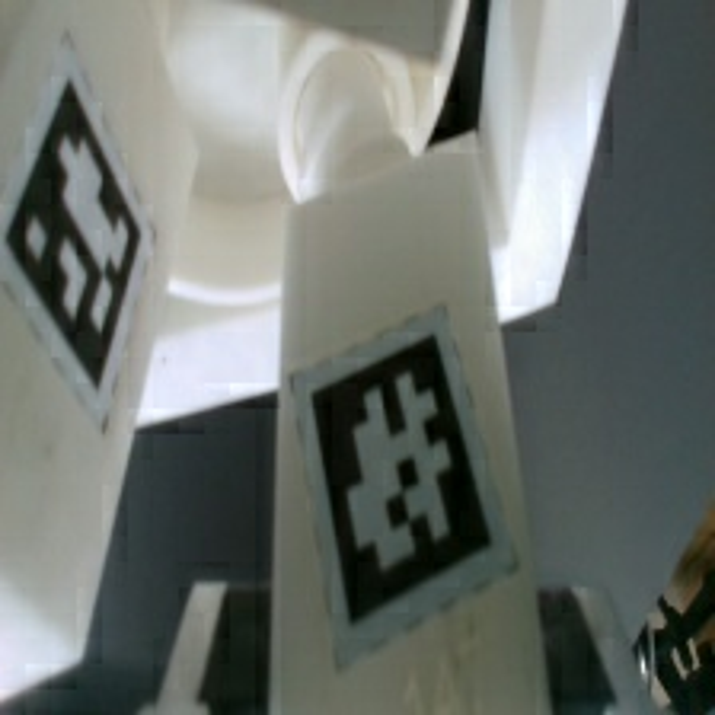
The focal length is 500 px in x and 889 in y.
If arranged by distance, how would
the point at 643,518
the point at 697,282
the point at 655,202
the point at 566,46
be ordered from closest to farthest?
the point at 566,46, the point at 655,202, the point at 697,282, the point at 643,518

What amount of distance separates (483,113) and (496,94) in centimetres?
1.2

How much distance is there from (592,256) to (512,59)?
9.0 centimetres

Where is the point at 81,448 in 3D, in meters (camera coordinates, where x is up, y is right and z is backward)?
(-0.009, -0.045, -0.081)

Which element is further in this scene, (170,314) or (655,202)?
(655,202)

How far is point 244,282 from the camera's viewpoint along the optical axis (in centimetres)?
13.8

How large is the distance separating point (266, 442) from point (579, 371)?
0.145 metres

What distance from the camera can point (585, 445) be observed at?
268mm

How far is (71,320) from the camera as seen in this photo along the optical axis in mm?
81

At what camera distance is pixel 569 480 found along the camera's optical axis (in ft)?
0.930

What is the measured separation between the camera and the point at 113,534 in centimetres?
23.1

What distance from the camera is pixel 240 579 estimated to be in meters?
0.269

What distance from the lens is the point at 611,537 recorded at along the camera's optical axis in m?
0.326

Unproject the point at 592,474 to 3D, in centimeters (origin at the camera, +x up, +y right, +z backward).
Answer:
(-3.9, 12.9, -28.4)

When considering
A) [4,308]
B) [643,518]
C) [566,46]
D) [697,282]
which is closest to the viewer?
[4,308]

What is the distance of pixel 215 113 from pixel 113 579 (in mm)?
169

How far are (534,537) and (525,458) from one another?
0.195 ft

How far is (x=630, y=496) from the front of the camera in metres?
0.304

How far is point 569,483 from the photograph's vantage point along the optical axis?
28.5 centimetres

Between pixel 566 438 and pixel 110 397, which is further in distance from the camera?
pixel 566 438

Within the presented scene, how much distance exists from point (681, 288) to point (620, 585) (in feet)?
0.618

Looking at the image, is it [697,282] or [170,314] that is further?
[697,282]

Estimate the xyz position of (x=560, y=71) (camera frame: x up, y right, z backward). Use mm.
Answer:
(38, 47, -121)
